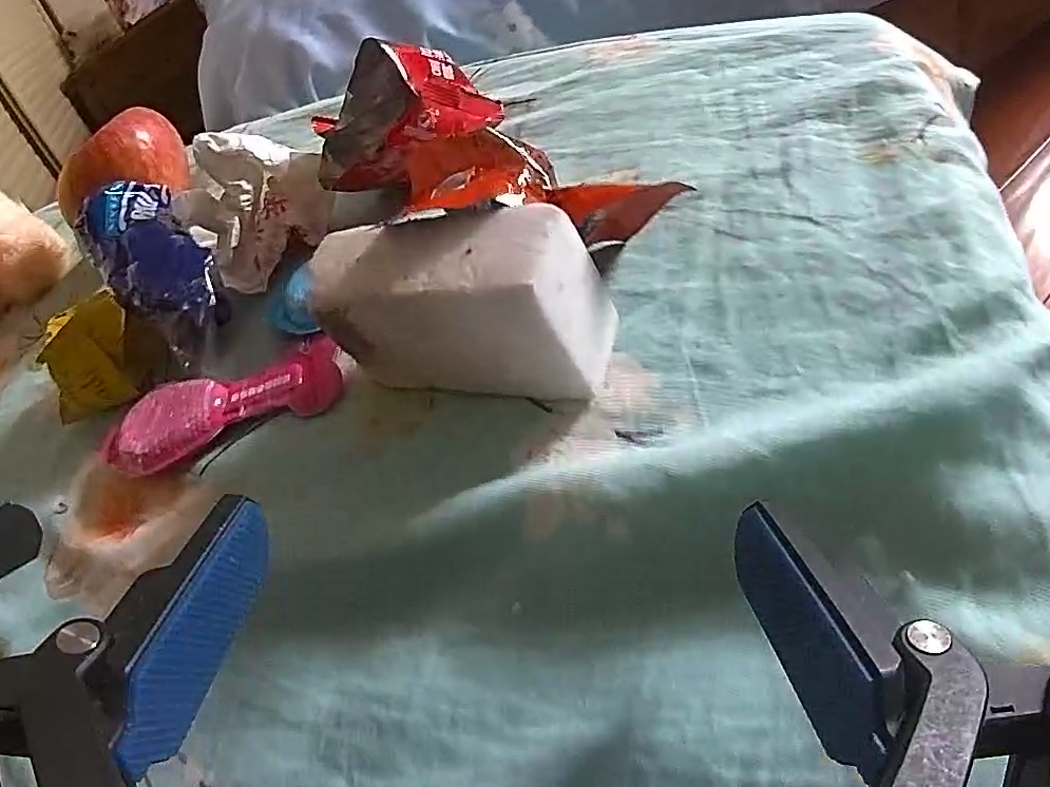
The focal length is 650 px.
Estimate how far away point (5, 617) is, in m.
0.190
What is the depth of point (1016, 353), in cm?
12.5
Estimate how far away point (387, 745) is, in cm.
12.5
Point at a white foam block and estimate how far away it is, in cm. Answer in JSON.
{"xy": [491, 302], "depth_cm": 14.7}
